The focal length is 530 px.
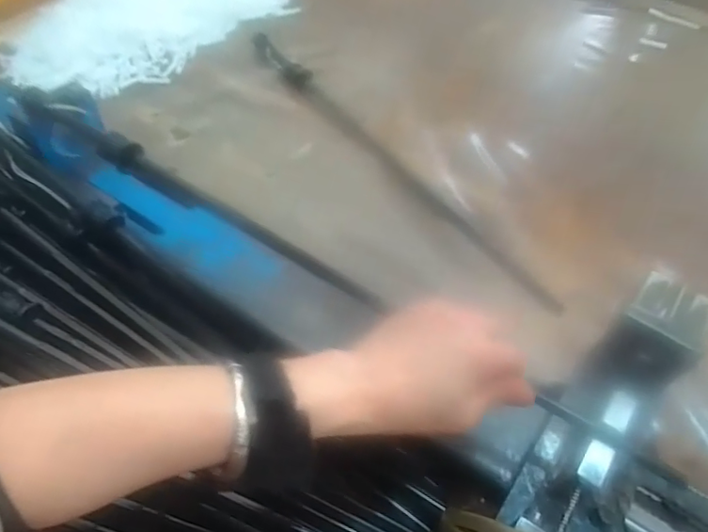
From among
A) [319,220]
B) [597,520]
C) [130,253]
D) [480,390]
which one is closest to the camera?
[480,390]

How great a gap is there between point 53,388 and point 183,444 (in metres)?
0.064

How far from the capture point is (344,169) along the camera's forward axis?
0.694 m

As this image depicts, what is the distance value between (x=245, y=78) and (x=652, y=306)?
604 mm

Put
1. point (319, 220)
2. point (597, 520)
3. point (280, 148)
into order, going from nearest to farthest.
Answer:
point (597, 520), point (319, 220), point (280, 148)

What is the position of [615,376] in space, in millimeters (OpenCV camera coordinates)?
(184, 78, 375)

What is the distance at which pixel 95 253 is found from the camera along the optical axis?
46.2 centimetres

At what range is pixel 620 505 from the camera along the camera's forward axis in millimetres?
357

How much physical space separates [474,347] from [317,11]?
0.757m

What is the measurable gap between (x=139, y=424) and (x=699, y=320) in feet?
1.194

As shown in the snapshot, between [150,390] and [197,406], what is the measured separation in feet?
0.078

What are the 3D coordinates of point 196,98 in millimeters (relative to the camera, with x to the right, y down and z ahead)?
(-213, -225, 732)

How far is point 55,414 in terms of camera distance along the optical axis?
22.8cm

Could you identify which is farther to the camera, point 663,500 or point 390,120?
point 390,120

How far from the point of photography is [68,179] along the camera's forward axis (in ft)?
1.579

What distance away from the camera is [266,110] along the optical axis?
73.4 centimetres

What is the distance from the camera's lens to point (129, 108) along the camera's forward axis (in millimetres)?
699

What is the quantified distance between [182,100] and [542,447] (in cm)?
61.8

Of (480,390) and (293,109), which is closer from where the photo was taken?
(480,390)

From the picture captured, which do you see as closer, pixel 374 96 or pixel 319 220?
pixel 319 220

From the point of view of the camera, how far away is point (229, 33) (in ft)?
2.743

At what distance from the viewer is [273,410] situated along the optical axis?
0.858ft

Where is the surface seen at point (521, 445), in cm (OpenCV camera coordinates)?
(12.1, 13.1, 38.0)
